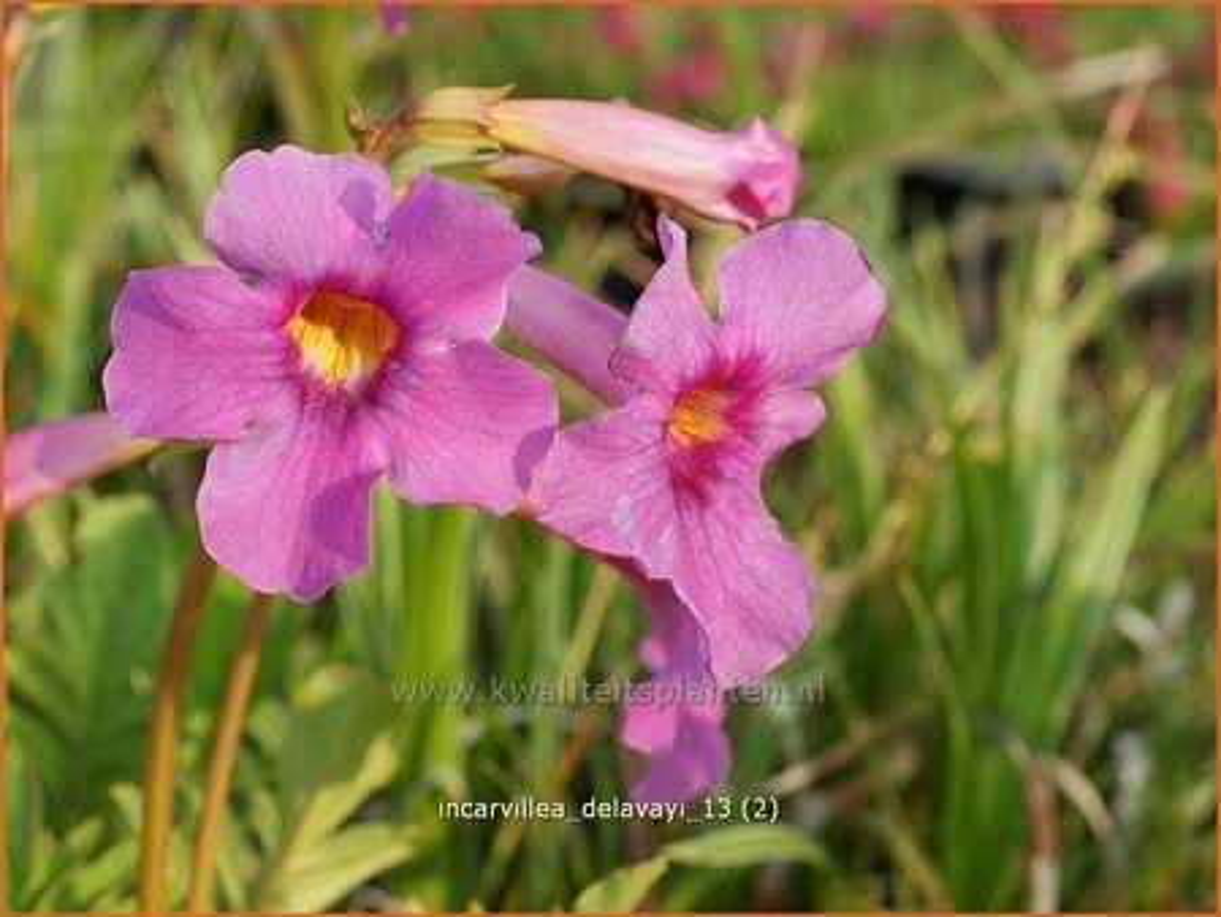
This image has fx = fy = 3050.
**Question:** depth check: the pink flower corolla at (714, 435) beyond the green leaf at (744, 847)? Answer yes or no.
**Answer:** no

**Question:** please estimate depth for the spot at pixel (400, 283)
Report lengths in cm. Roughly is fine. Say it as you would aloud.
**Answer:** thirty-eight centimetres

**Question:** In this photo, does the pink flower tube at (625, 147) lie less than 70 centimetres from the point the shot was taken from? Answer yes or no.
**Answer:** yes

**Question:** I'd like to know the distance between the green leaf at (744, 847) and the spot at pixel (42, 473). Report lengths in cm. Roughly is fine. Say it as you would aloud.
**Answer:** fourteen centimetres

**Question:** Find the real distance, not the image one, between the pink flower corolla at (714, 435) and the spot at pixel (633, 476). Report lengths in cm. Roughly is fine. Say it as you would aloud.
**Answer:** two centimetres

